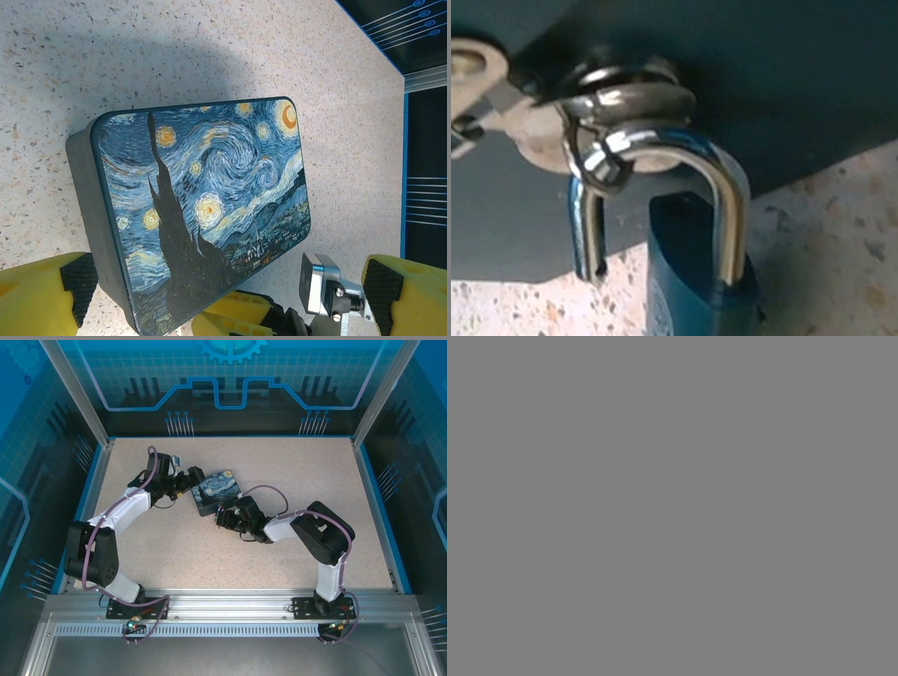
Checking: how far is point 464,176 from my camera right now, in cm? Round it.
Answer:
9 cm or so.
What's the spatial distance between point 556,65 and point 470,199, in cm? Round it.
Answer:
Approximately 4 cm.
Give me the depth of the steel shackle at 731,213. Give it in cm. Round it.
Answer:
The depth is 8 cm.
